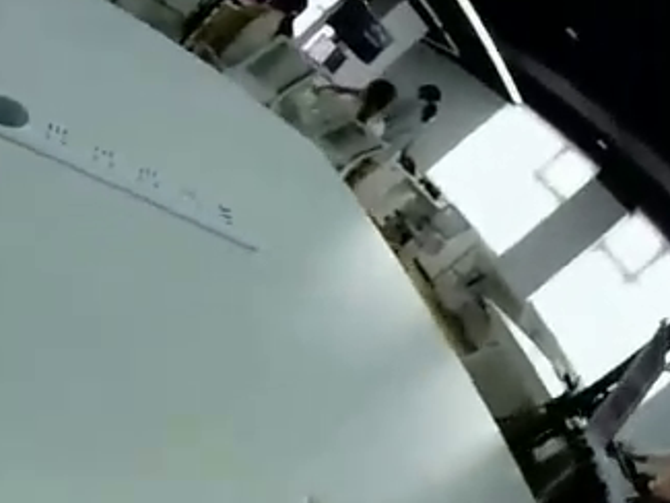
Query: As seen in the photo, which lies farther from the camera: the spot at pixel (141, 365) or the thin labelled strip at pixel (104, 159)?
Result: thin labelled strip at pixel (104, 159)
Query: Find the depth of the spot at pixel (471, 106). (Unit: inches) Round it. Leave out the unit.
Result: 227
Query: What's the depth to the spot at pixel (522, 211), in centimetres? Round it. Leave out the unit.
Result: 487
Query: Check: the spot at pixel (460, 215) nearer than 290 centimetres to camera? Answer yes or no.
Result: No
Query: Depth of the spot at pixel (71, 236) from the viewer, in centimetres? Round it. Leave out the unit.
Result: 22
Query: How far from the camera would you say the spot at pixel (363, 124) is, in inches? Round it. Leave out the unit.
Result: 110
